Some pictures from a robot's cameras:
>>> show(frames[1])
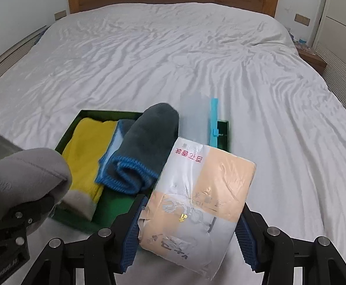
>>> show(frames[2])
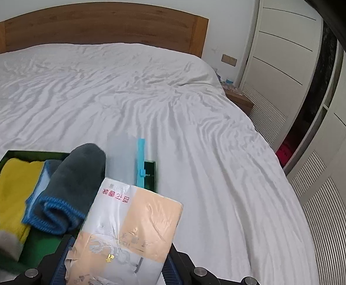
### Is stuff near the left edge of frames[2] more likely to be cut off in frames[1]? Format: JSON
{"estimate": "no"}

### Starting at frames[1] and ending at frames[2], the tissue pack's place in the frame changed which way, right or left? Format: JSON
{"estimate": "left"}

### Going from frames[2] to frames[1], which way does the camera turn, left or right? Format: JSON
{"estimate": "left"}

